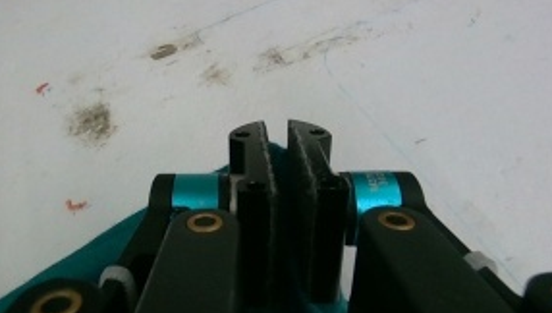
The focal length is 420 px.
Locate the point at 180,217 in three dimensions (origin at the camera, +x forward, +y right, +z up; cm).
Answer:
(7.7, -1.8, -1.1)

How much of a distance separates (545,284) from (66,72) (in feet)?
0.89

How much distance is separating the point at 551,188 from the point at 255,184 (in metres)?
0.16

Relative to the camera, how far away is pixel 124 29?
280mm

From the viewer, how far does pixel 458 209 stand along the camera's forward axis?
0.607ft

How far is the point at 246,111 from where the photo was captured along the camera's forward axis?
0.747ft

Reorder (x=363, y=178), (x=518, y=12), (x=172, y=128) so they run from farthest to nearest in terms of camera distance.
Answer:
1. (x=518, y=12)
2. (x=172, y=128)
3. (x=363, y=178)

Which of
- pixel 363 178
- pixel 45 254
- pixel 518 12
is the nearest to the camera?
pixel 363 178

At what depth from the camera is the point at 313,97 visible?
230 mm

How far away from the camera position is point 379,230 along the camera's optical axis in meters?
0.07

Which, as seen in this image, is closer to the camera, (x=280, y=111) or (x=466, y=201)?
(x=466, y=201)

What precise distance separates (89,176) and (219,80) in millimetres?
90

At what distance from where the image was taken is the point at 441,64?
237 mm

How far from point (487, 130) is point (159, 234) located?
180 mm

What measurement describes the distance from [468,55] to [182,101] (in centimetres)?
15.9

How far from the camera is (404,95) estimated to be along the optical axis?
226mm

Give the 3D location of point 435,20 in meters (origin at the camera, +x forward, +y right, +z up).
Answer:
(0.259, 0.093, 0.080)

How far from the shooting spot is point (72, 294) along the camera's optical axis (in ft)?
0.19

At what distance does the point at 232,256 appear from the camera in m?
0.07

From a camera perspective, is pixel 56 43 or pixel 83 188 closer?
pixel 83 188

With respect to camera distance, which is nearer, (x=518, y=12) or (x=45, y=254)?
(x=45, y=254)

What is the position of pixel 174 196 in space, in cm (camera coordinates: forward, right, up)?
(9.2, -2.3, -0.9)

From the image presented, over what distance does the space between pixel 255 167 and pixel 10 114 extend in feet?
0.71
